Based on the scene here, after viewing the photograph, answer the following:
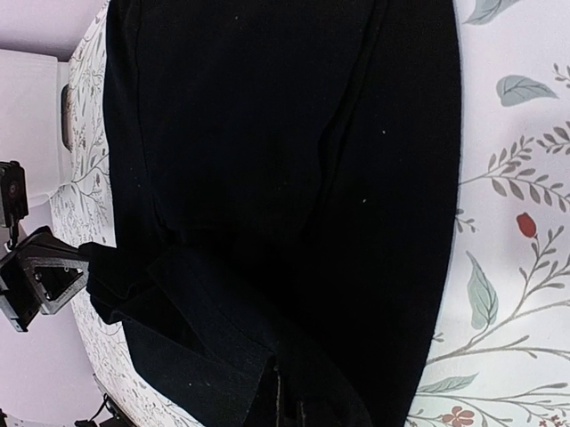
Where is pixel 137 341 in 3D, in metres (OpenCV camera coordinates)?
(-0.151, 0.131, 0.264)

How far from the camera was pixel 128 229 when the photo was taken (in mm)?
240

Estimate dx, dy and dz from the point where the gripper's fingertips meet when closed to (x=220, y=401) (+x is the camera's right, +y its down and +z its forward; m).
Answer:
(-0.052, 0.093, 0.105)

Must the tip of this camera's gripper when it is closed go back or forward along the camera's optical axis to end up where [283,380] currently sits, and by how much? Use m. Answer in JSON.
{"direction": "back", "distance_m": 0.018}

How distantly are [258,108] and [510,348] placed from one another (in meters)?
0.154

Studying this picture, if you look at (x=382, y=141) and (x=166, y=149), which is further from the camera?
(x=166, y=149)

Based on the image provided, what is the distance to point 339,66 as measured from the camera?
0.369 feet

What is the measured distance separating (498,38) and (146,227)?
245 mm

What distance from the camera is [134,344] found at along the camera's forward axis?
0.890 feet

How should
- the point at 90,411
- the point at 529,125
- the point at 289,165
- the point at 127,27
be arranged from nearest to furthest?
the point at 529,125 → the point at 289,165 → the point at 127,27 → the point at 90,411

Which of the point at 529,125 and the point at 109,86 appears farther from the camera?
the point at 109,86

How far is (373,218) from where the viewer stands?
0.390ft

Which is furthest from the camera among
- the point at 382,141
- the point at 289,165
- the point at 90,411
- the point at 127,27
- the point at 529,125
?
the point at 90,411

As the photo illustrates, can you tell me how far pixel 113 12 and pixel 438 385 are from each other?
0.381 metres

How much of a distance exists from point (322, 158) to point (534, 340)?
0.118 metres

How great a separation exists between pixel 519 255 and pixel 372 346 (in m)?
0.075

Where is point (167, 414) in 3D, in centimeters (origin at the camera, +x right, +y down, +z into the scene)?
(-16.0, 27.4, 32.5)

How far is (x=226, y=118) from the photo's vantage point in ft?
0.490

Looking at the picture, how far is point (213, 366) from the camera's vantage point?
19.0 centimetres

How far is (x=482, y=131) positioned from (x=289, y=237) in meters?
0.093

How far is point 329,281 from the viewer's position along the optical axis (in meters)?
0.133

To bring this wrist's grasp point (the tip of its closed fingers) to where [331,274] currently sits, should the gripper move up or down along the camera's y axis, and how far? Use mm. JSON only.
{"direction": "up", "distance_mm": 25}

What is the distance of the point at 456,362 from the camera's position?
0.107 metres

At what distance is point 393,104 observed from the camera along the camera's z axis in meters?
0.106

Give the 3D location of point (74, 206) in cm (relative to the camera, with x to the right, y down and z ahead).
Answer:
(-34.1, -0.8, 40.8)

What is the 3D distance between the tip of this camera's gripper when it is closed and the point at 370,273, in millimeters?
52
